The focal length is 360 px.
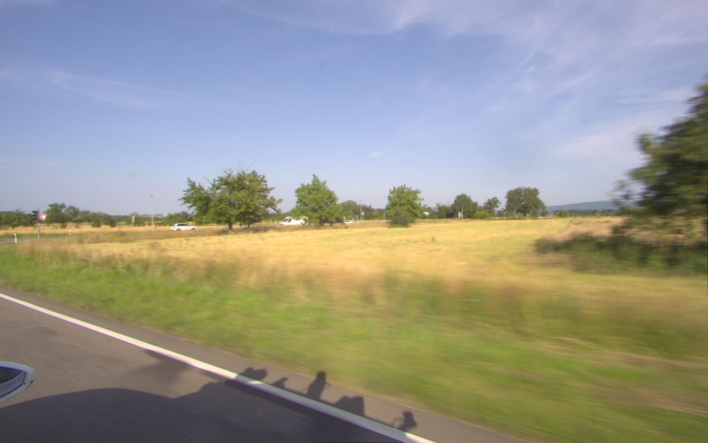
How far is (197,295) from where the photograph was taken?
7.27m

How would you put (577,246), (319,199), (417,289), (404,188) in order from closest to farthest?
(417,289)
(577,246)
(319,199)
(404,188)

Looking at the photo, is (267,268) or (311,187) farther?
(311,187)

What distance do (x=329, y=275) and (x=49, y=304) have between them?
5.44 metres

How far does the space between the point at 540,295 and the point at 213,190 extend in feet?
123

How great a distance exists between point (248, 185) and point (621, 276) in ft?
121

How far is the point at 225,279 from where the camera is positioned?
873 cm

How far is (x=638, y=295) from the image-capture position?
460 centimetres

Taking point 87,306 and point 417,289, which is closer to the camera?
point 417,289

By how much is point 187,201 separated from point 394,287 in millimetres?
38391

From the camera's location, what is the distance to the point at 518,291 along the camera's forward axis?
4978mm

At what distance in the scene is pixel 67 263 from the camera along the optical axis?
487 inches

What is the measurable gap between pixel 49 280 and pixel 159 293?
169 inches

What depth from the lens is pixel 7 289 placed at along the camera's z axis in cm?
878

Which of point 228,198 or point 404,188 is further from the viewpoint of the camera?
point 404,188

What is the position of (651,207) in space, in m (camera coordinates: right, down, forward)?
(7.51, -0.51, 9.14)

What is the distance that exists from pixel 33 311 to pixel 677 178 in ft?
48.0

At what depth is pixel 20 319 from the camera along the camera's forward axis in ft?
19.3

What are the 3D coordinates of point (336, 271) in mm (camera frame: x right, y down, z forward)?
(-354, 813, 7166)

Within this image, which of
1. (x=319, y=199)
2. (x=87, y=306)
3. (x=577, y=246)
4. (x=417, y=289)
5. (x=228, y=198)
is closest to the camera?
(x=417, y=289)

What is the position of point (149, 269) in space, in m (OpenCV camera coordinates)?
(-6.20, 1.20, 10.93)

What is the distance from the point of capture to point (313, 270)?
24.4 ft

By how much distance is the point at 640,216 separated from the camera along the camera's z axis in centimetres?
922
